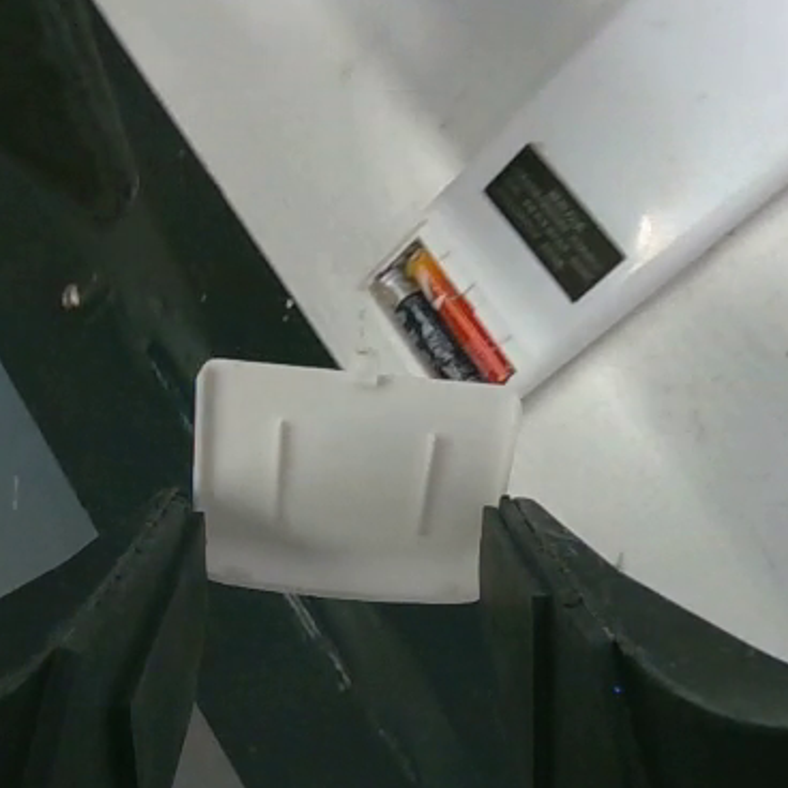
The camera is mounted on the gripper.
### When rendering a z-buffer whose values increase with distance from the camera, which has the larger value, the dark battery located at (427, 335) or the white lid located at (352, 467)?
the dark battery

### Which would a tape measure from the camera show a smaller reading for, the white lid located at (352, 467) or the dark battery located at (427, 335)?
the white lid

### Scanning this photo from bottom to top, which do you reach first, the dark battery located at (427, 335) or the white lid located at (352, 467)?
the white lid

